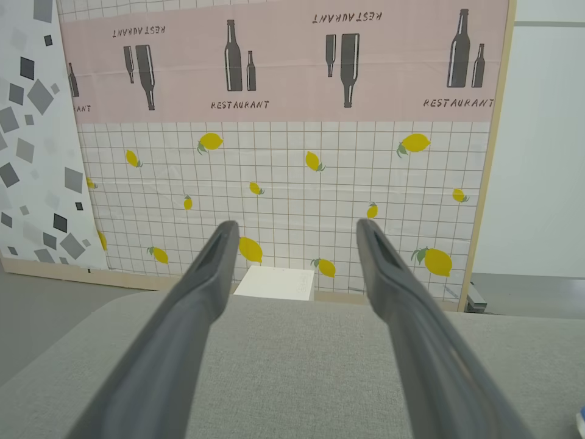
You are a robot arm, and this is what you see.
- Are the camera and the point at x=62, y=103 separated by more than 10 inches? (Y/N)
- Y
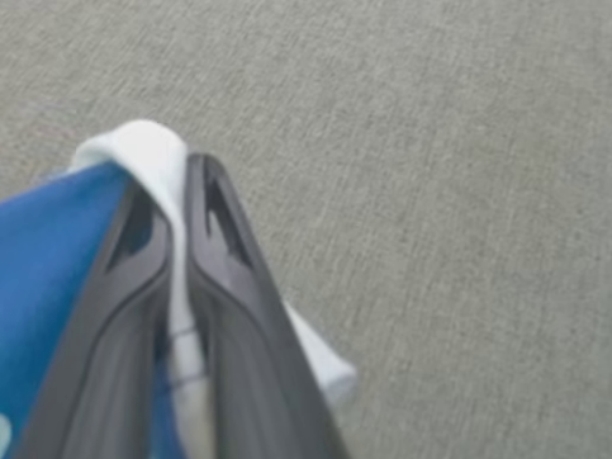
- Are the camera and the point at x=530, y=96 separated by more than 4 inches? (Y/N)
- Y
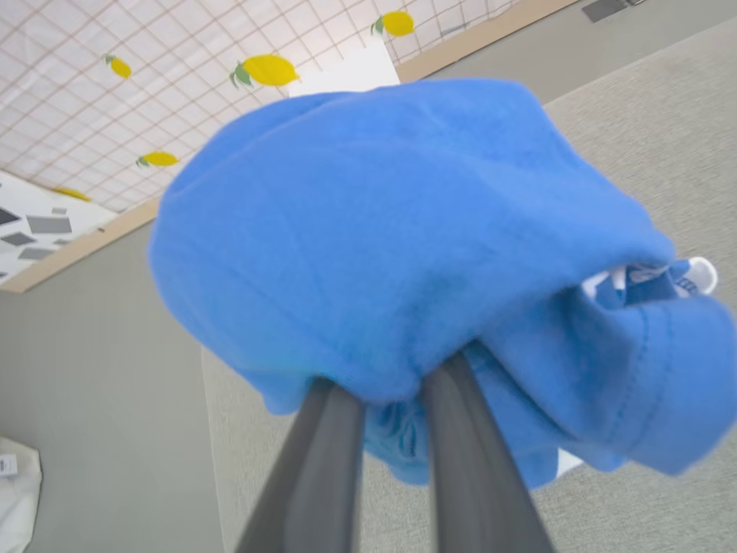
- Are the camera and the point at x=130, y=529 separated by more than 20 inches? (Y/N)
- Y
